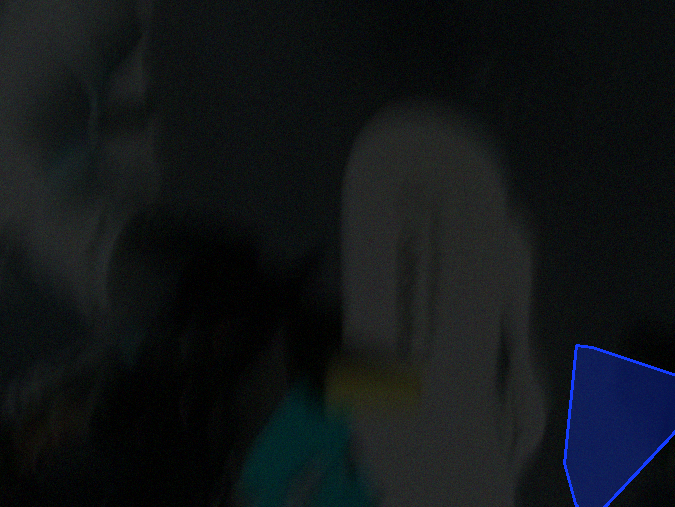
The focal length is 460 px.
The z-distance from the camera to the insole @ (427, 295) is 17.1 centimeters.
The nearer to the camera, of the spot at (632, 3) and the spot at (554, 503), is the spot at (632, 3).
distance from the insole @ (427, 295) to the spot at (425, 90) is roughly 18.7 centimeters
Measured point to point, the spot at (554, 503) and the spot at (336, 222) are 38.1 centimeters apart.
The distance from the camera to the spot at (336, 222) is 43.0 centimeters.
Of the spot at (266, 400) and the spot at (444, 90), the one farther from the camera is the spot at (444, 90).
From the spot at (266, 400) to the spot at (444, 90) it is 25.4 centimeters.
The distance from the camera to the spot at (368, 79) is 33.3 centimeters.
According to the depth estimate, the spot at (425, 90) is 30.2 centimeters from the camera.
